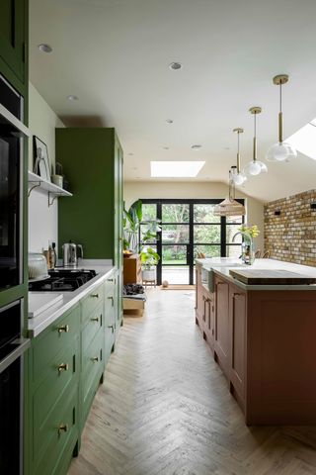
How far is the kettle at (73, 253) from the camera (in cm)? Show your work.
Endpoints: (72, 242), (72, 267)
Physical size ≈ 26.1 cm
Apparent size = 267 - 242 = 25 px
Focal length ≈ 300 px
Distance = focal length × physical size / apparent size = 300 × 26.1 / 25 = 313.2 cm
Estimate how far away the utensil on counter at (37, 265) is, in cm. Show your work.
Endpoints: (37, 253), (37, 280)
Physical size ≈ 20.4 cm
Apparent size = 280 - 253 = 27 px
Distance = focal length × physical size / apparent size = 300 × 20.4 / 27 = 226.7 cm
